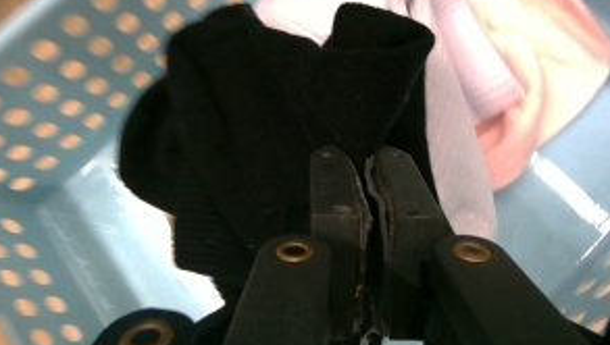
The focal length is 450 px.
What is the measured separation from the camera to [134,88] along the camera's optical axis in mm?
218

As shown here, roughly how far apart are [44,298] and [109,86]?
96mm

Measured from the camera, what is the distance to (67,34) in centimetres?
17.6

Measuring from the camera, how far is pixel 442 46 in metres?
0.159

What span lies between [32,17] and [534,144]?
0.198m

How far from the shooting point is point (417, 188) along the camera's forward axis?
8.8cm

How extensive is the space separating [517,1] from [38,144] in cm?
22.6

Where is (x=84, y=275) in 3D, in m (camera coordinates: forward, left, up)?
(0.223, 0.106, -0.049)

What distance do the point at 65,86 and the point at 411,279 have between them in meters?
0.175

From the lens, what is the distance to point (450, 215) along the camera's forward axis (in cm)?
15.8

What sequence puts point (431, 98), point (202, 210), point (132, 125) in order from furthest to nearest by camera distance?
point (132, 125) > point (202, 210) > point (431, 98)

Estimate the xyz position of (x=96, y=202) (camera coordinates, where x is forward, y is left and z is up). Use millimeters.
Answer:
(231, 104, -15)

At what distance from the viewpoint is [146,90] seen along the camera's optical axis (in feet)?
0.661

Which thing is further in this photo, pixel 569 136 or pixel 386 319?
pixel 569 136

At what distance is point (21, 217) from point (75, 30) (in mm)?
101

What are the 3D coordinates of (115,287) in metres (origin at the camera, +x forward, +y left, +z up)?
(0.219, 0.090, -0.055)

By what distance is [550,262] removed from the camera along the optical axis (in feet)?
0.602

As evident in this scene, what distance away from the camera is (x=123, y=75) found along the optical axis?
0.686 ft

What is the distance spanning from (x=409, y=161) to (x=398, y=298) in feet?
0.116

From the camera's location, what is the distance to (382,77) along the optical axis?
0.120 meters

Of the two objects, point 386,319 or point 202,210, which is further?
point 202,210

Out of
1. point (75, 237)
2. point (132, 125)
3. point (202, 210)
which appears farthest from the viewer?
point (75, 237)

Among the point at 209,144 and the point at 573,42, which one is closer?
the point at 209,144
